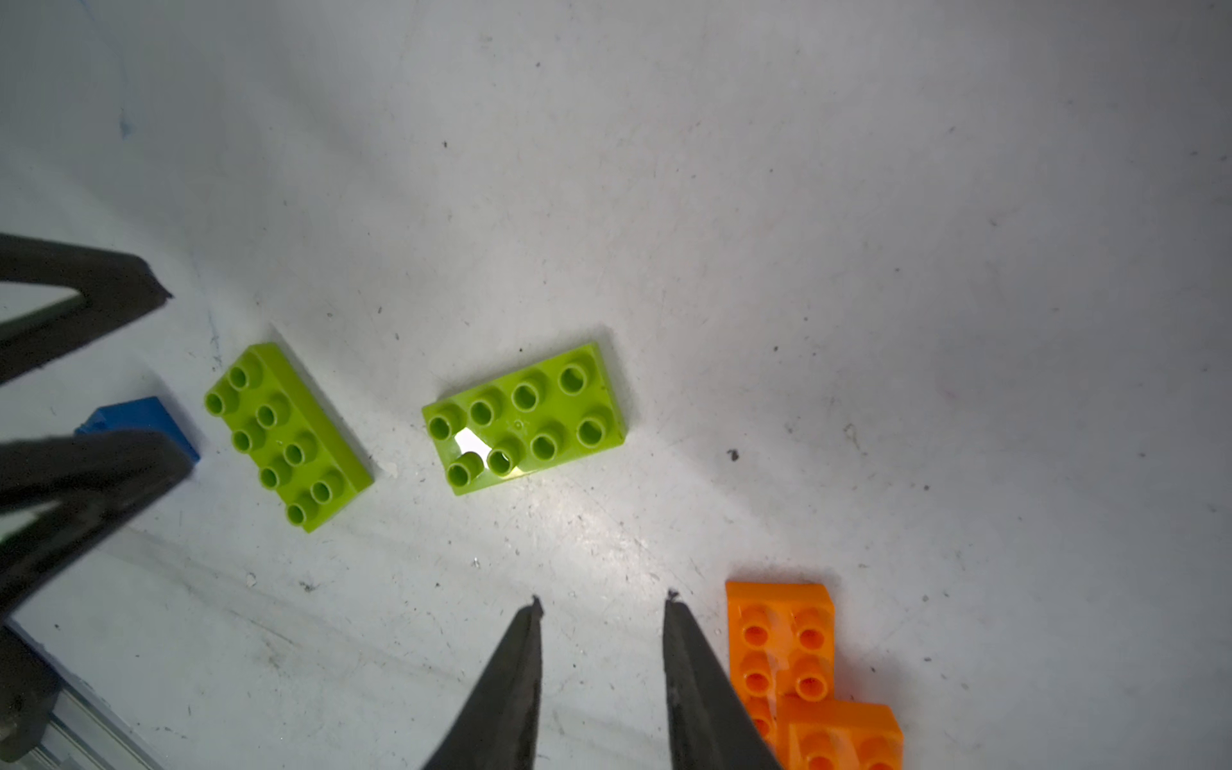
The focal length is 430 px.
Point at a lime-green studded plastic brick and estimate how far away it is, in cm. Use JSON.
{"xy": [263, 402], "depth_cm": 15.9}
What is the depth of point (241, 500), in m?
0.18
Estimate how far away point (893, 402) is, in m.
0.13
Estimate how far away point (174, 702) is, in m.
0.21
